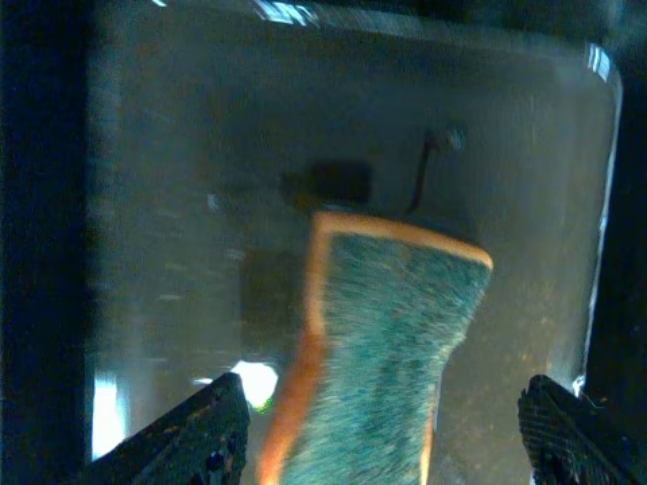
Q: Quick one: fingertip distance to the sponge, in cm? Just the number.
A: 4.0
